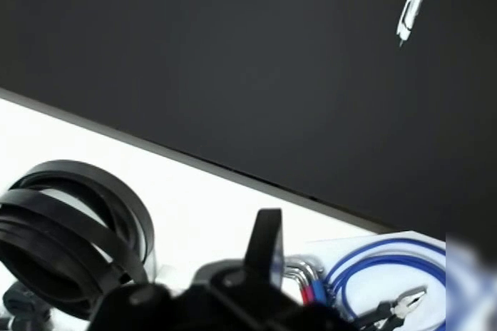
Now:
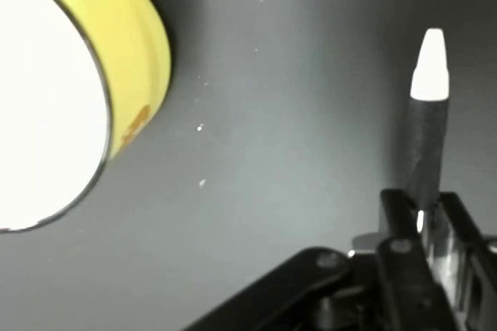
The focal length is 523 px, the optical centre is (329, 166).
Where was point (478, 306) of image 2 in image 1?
on the gripper
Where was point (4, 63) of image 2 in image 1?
out of view
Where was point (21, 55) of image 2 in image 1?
out of view
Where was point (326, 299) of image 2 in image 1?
on the gripper
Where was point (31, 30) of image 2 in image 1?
out of view
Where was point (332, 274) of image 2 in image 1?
on the gripper
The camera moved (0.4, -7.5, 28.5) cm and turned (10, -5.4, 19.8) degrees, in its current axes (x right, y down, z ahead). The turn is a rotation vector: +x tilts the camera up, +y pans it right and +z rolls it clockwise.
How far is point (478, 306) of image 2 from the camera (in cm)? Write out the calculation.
In image 1: it moves with the camera, so can't triangulate
Estimated depth ≈ 12.8 cm
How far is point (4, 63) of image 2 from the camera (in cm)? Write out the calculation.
In image 1: out of view, so can't triangulate
Estimated depth ≈ 15.5 cm
